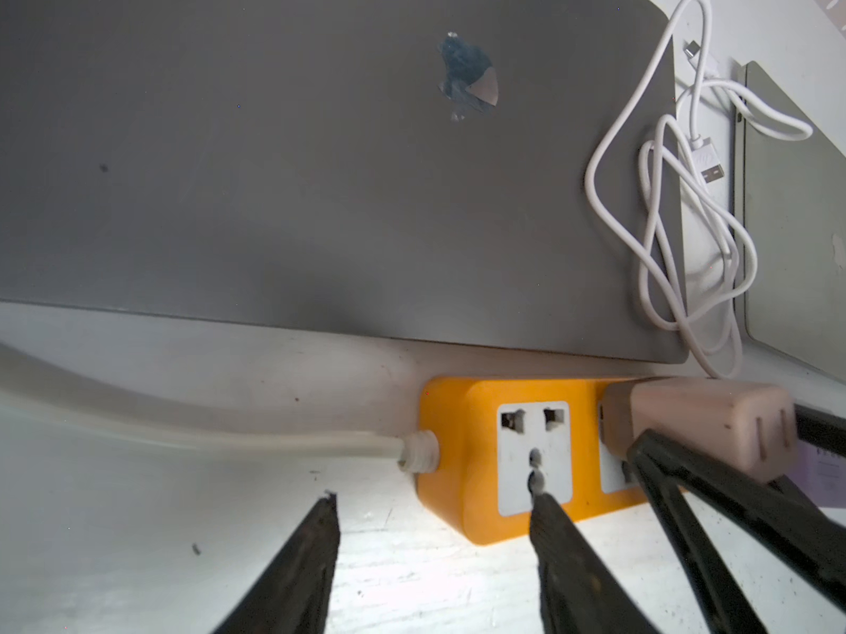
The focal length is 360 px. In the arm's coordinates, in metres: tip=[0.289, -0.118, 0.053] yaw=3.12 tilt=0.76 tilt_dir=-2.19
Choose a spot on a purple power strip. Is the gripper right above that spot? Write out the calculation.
Purple power strip: at (836, 483)
Where the gripper would land: (378, 471)
Gap right in the picture ≈ 0.298 m
Gap up in the picture ≈ -0.038 m
Picture right, in the arm's axes = (cos(yaw), sin(yaw)) = (cos(3.12), sin(3.12)) = (-1.000, 0.022)
Picture up, in the arm's axes = (-sin(yaw), cos(yaw)) = (-0.022, -1.000)
Move = gap right × picture right + gap up × picture up = 0.298 × (-1.000, 0.022) + (-0.038) × (-0.022, -1.000) = (-0.297, 0.045) m
New position = tip + move = (0.289, -0.118) + (-0.297, 0.045) = (-0.008, -0.073) m
Length of the move = √((-0.297)² + 0.045²) = 0.300 m
Lined up (within 0.02 m)? 0.300 ≥ 0.02, so no
